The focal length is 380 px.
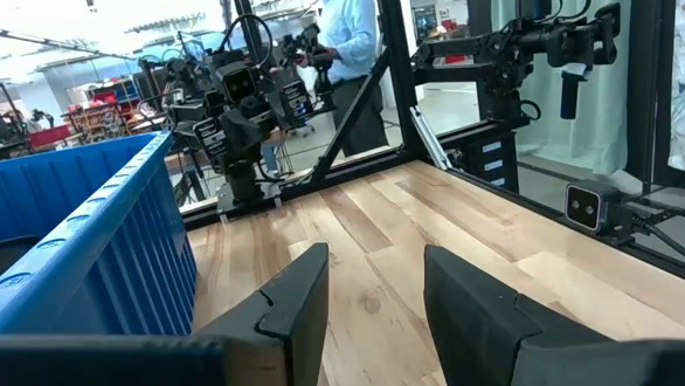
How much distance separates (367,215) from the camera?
596 mm

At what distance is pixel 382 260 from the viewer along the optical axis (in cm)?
47.0

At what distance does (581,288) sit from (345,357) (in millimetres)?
228

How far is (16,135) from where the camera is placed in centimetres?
361.2

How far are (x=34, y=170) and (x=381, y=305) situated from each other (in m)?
0.477

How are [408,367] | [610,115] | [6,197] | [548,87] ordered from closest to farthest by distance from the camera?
[408,367], [6,197], [610,115], [548,87]

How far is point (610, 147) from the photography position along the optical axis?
80.06 inches

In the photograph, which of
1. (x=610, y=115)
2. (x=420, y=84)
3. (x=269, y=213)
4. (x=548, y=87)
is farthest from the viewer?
(x=548, y=87)

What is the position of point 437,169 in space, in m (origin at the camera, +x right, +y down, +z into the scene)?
(0.181, -0.045, 0.717)

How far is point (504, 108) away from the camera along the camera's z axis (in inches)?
32.55

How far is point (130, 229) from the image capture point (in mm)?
275

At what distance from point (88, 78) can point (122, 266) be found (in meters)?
4.483

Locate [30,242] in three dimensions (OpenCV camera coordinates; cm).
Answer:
(-36.8, 5.9, 44.7)

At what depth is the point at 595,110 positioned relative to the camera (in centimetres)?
208.2

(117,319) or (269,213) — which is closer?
(117,319)

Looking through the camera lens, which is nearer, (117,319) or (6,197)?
(117,319)

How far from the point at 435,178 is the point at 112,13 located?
4303 millimetres

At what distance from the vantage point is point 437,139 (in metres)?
0.818

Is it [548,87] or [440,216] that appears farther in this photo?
[548,87]

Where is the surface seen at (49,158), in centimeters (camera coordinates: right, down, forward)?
(-38.2, -4.5, 49.5)

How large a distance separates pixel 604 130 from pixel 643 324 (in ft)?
6.956

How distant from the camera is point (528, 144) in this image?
110.96 inches

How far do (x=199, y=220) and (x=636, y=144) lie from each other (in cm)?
215.9
